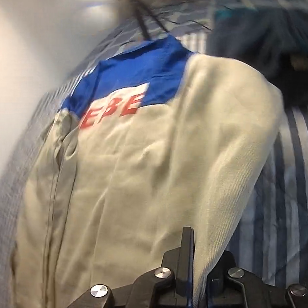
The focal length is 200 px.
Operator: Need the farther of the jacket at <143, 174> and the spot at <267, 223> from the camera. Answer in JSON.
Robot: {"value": "jacket at <143, 174>"}
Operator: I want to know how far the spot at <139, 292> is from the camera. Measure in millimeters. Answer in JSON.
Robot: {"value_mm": 61}
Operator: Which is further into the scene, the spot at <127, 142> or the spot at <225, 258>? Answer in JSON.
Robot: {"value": "spot at <127, 142>"}
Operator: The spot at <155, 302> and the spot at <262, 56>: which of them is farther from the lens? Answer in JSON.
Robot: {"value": "spot at <262, 56>"}
